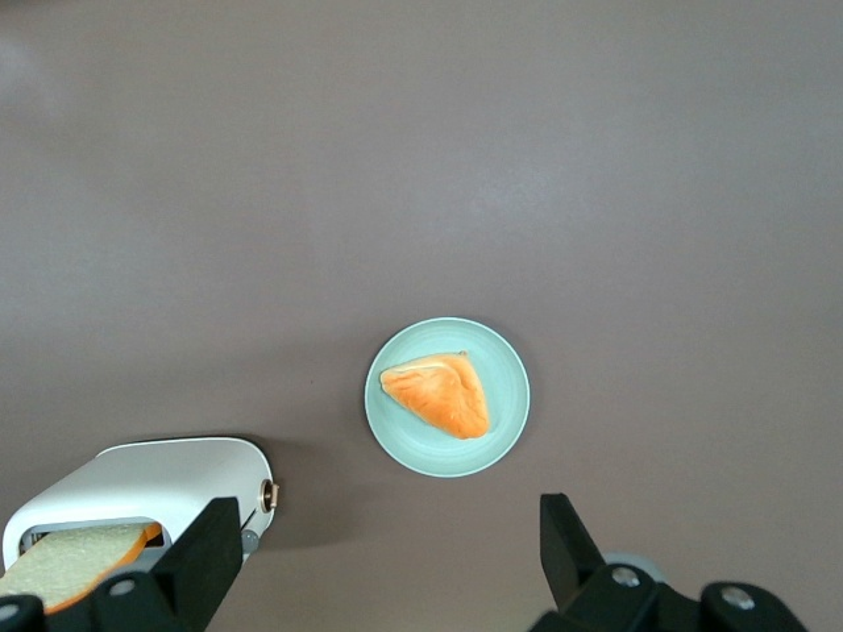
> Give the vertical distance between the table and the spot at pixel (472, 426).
~3 centimeters
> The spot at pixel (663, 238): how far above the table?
~0 centimeters
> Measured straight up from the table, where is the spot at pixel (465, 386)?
~3 centimeters
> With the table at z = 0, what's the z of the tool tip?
~47 centimeters
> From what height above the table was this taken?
~62 centimeters
